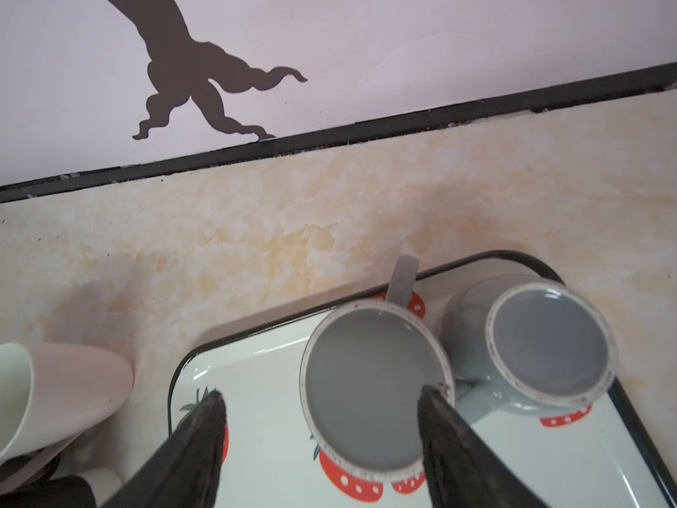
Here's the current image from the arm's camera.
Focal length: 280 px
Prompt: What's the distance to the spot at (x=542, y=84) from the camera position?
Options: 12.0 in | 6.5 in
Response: 12.0 in

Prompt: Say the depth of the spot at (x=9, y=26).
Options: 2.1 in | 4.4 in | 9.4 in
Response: 9.4 in

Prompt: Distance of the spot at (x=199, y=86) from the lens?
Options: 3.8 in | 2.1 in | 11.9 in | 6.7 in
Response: 11.9 in

